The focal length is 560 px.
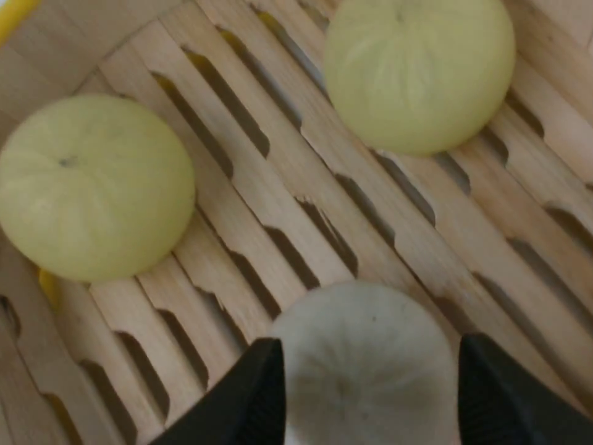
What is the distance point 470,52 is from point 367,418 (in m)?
0.097

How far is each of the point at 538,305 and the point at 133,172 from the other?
0.121m

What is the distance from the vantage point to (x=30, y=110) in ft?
0.645

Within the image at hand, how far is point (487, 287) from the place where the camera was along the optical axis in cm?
16.1

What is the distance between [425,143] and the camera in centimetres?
15.7

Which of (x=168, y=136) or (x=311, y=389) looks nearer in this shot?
(x=311, y=389)

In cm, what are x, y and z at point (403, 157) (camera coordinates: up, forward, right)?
(2.1, 17.8, 3.4)

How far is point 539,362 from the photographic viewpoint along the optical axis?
0.149 m

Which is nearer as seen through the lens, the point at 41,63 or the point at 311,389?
the point at 311,389

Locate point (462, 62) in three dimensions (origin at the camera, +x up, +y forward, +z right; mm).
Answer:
(43, 147, 44)

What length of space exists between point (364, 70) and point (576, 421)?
0.106 metres

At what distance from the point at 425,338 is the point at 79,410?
11.0 cm

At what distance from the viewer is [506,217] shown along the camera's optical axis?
165 mm

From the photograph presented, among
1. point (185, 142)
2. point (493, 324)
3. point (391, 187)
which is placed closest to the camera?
point (493, 324)

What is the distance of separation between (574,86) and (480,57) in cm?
4.1

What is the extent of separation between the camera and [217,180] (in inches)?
7.51

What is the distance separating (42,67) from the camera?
0.194 meters

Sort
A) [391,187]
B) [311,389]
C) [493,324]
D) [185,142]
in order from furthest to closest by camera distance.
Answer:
[185,142] → [391,187] → [493,324] → [311,389]

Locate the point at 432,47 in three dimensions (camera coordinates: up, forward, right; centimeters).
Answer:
(4.6, 14.6, 3.6)

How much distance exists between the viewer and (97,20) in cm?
19.9

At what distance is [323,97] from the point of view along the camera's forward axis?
191 millimetres

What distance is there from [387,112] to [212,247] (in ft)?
0.236

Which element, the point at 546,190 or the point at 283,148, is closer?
the point at 546,190
